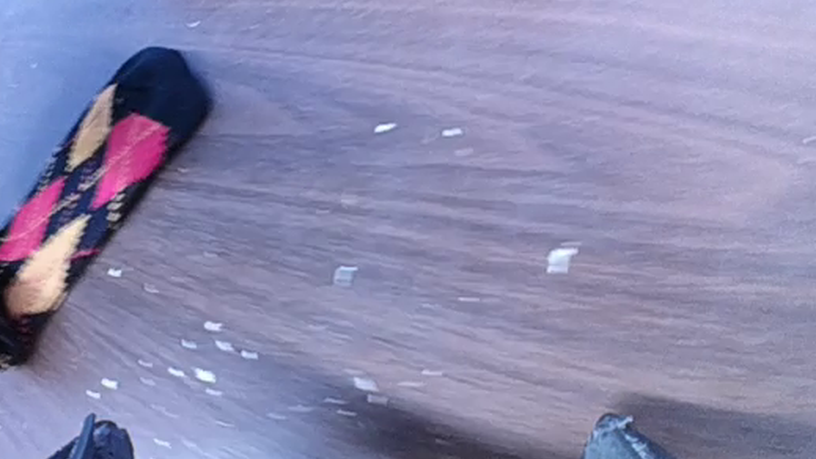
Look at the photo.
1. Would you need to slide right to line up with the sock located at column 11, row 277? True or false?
false
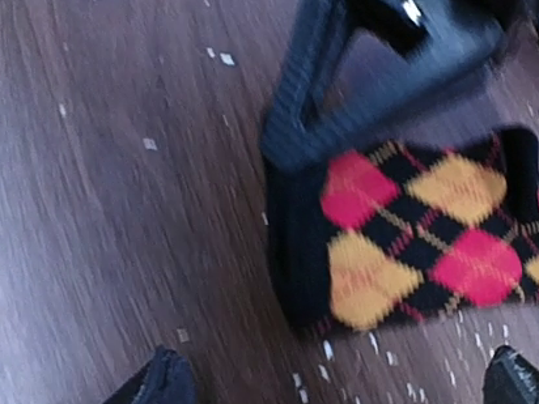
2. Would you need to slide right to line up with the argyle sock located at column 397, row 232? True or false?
true
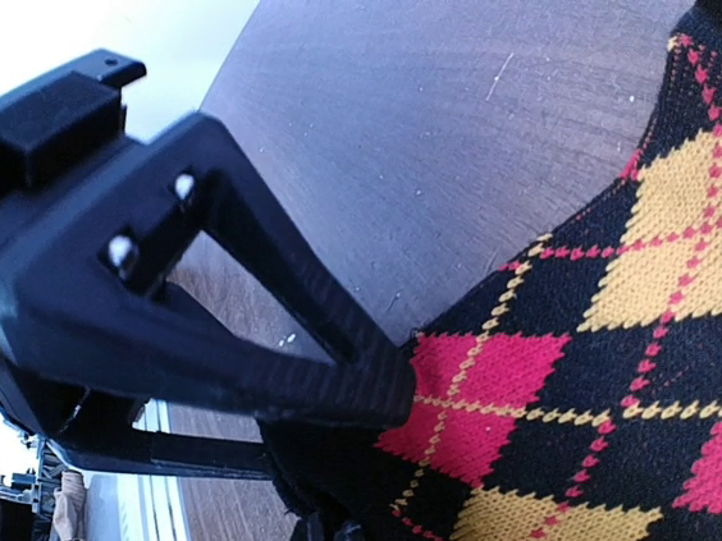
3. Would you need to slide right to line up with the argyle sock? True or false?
true
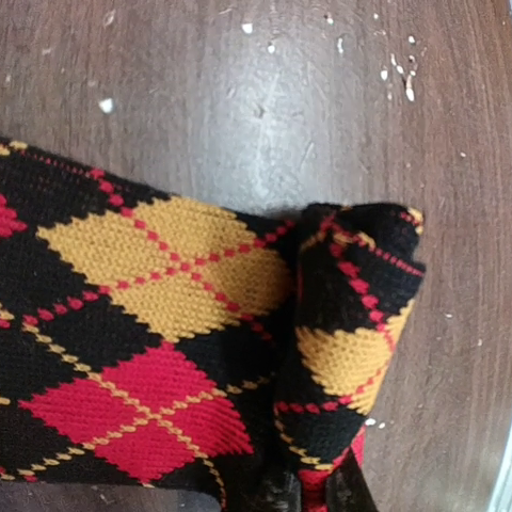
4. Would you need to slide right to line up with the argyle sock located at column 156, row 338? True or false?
false
